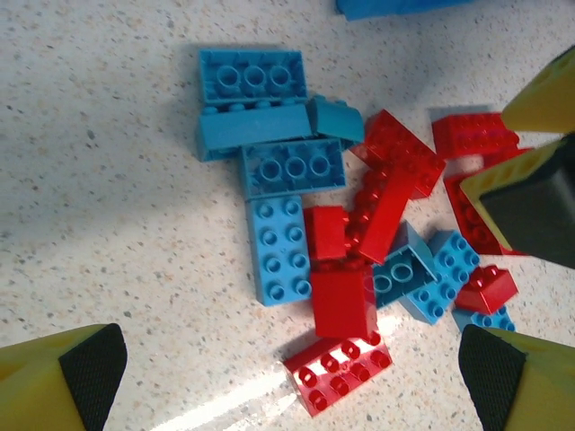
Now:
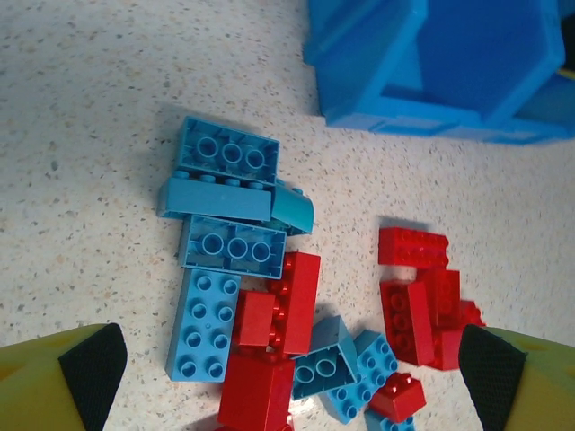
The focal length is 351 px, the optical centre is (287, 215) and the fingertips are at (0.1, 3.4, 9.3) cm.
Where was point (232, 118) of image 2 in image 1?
[246, 42]
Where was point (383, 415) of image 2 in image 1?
[472, 310]
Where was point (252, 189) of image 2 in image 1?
[284, 106]
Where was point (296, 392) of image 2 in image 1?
[377, 302]
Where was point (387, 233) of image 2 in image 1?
[442, 125]
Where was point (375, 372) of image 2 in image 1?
[455, 269]
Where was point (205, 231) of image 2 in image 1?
[259, 160]
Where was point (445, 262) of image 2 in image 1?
[515, 141]
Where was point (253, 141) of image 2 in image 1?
[274, 58]
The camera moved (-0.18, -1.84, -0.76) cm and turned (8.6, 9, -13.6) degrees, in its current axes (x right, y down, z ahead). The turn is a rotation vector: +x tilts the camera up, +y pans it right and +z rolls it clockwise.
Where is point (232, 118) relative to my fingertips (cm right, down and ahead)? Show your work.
Same point in image 1: (246, 42)
Lens distortion: small
Corrected for the turn = (246, 42) rotated by (-8.6, -9, 13.6) degrees = (228, 89)
Parallax in y = 89 − 118 = -29 px
Pixels from centre = 89 − 215 = -126 px
Depth = (focal length × move down − pixels from centre × move ahead) ÷ parallax = (351 × (-1.84) − (-126) × (-0.76)) ÷ (-29) = (-645.84 − 95.76) ÷ (-29) = -741.6 ÷ (-29) = 25.6 cm
Right of the camera = (x − centre x) × depth ÷ focal length = (232 − 287) × 25.6 ÷ 351 = -4.0 cm
Down from the camera = (y − centre y) × depth ÷ focal length = (118 − 215) × 25.6 ÷ 351 = -7.1 cm
Offset = (right, down, depth) − fingertips = (-4.0, -7.1, 25.6) − (0.1, 3.4, 9.3) = (-4.1, -10.5, 16.3) cm
Would the fingertips close on that exact spot? no
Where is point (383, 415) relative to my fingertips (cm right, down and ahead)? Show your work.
Same point in image 1: (472, 310)
Lens distortion: small
Corrected for the turn = (472, 310) rotated by (-8.6, -9, 13.6) degrees = (383, 396)
Parallax in y = 396 − 415 = -19 px
Pixels from centre = 396 − 215 = 181 px
Depth = (focal length × move down − pixels from centre × move ahead) ÷ parallax = (351 × (-1.84) − 181 × (-0.76)) ÷ (-19) = (-645.84 − (-137.56)) ÷ (-19) = -508.28 ÷ (-19) = 26.8 cm
Right of the camera ≈ 7.4 cm
Down from the camera ≈ 15.5 cm
Offset = (right, down, depth) − fingertips = (7.4, 15.5, 26.8) − (0.1, 3.4, 9.3) = (7.3, 12.1, 17.5) cm
Would the fingertips close on that exact spot? no
